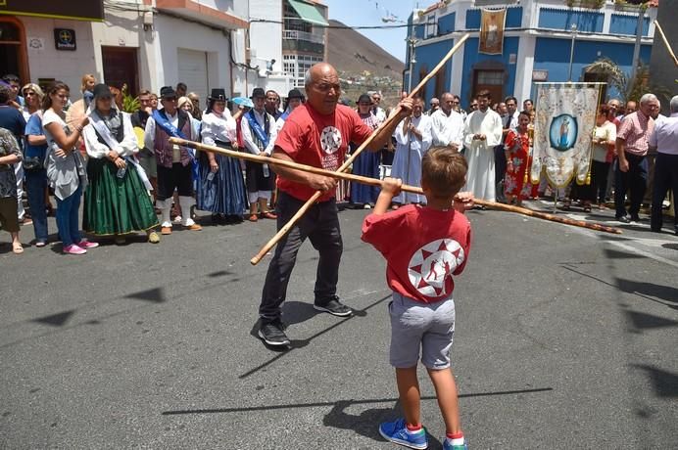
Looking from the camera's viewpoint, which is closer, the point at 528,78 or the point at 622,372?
the point at 622,372

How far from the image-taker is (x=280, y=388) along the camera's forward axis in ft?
10.3

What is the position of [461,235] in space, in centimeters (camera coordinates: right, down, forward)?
(59, 5, 249)

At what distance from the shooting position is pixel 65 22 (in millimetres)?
11453

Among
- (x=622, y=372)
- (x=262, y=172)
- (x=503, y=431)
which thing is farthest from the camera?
(x=262, y=172)

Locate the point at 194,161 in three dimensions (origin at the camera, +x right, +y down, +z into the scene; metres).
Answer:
(-1.99, -0.87, 7.14)

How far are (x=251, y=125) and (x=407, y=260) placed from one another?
17.5 feet

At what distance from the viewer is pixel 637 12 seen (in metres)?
23.3

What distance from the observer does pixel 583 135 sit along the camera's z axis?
8.30 meters

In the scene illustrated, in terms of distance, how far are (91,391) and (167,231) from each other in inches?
151

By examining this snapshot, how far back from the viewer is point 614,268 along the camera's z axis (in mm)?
5547

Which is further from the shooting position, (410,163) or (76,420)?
(410,163)

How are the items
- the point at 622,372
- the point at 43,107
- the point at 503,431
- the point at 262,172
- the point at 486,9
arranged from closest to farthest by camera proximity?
the point at 503,431 < the point at 622,372 < the point at 43,107 < the point at 262,172 < the point at 486,9

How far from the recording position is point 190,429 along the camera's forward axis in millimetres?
2736

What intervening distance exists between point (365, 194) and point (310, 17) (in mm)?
24835

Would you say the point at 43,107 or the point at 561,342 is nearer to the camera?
the point at 561,342

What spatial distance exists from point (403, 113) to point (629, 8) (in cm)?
2471

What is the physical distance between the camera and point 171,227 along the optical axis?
712 cm

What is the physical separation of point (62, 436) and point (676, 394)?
349 cm

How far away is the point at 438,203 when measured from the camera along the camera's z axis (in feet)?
8.07

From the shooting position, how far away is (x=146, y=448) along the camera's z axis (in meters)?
2.59

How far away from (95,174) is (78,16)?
7.20 meters

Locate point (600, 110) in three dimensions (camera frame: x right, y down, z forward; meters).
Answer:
(4.47, -1.97, 8.88)
